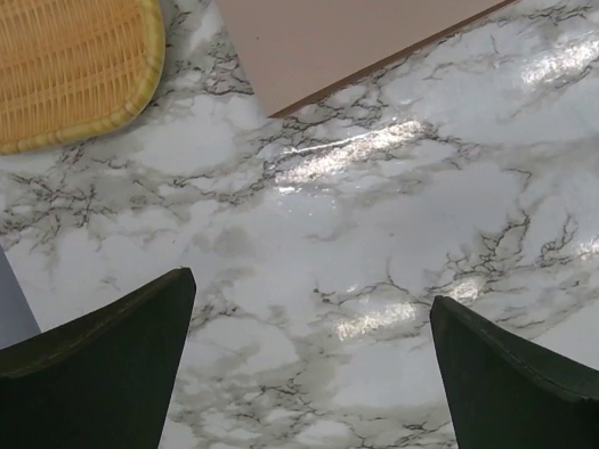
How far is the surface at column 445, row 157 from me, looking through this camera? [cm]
The depth is 27.8 cm.

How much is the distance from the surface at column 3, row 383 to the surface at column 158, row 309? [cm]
Approximately 5.9 cm.

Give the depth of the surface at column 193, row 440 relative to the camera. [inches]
14.4 in from the camera.

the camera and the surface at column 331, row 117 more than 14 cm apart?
yes

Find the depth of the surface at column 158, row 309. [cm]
About 12.8 cm.

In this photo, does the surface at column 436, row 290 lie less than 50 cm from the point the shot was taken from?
yes

